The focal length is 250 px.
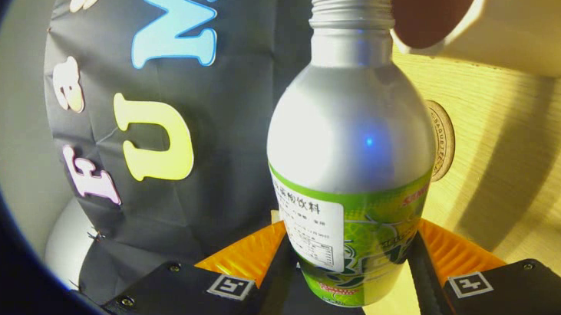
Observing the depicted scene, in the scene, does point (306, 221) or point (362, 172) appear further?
point (306, 221)

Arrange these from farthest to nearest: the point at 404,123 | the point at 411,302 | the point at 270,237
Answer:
the point at 411,302 → the point at 270,237 → the point at 404,123

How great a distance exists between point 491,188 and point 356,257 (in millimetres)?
145

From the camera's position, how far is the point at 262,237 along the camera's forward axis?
0.132 m

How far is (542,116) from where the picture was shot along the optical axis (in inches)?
3.68

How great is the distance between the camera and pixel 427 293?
0.074 meters

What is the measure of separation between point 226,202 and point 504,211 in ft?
2.479

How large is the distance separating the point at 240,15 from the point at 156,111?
397mm

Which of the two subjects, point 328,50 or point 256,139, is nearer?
point 328,50

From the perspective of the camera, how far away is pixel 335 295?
0.417 ft

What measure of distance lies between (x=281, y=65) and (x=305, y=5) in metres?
0.205

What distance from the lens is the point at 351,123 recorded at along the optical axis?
69 mm

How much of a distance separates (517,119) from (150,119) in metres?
0.825

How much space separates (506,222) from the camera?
0.131 meters

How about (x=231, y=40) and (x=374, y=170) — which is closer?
(x=374, y=170)

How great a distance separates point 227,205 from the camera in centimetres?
80.0

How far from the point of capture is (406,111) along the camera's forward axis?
6.9 cm

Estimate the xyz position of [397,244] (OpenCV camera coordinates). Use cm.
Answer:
(4.7, 4.5, 9.4)

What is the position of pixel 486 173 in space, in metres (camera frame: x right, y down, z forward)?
(0.163, 0.023, 0.154)

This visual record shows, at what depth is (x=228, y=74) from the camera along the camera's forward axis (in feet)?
2.118

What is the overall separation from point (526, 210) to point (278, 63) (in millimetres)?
647

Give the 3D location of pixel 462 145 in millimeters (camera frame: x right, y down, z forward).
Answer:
(159, -8, 181)

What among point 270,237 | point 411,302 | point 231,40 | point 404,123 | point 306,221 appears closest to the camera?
point 404,123
